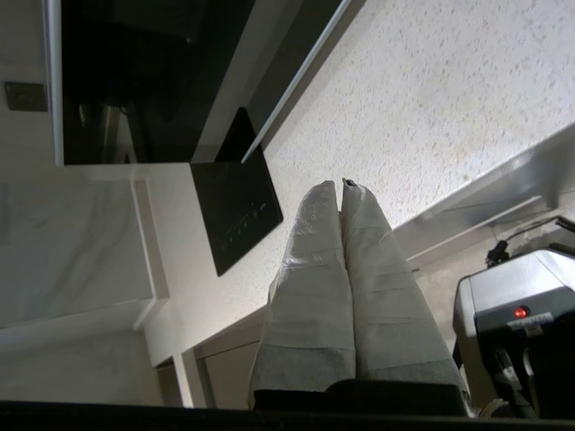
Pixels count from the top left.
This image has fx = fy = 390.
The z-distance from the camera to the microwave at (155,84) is 0.407m.
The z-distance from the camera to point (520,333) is 0.932m.
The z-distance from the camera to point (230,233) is 0.754m.
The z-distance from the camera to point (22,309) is 1.075m.
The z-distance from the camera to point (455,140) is 0.323m.
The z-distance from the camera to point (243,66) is 0.420m.
